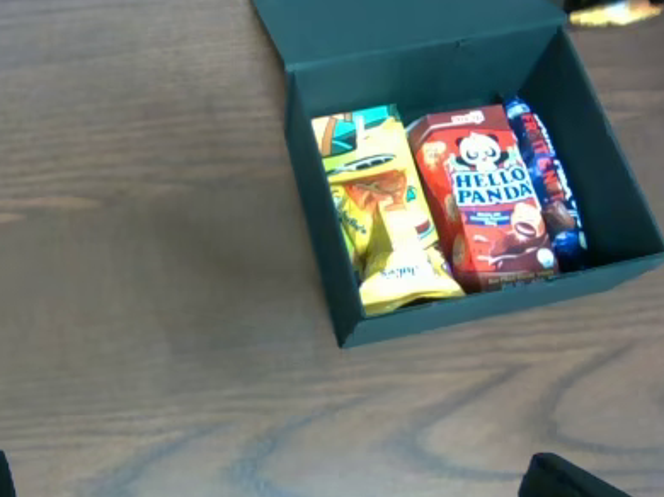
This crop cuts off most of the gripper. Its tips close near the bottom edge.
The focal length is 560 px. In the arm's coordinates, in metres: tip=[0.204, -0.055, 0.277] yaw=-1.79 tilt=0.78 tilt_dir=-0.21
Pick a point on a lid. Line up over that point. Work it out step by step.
Lid: pixel (334, 19)
Where the gripper would land: (260, 474)
Gap right in the picture: about 0.053 m
Gap up in the picture: about 0.319 m
Picture right, in the arm's axes = (cos(yaw), sin(yaw)) = (cos(-1.79), sin(-1.79)) = (-0.217, -0.976)
Picture up, in the arm's axes = (-sin(yaw), cos(yaw)) = (0.976, -0.217)
Move = gap right * picture right + gap up * picture up = 0.053 * (-0.217, -0.976) + 0.319 * (0.976, -0.217) = (0.300, -0.121) m
Target = tip + move = (0.204, -0.055) + (0.300, -0.121) = (0.504, -0.176) m
Distance to move = sqrt(0.300^2 + (-0.121)^2) = 0.323 m
Lined up to begin with (within 0.02 m)? 0.323 >= 0.02, so no
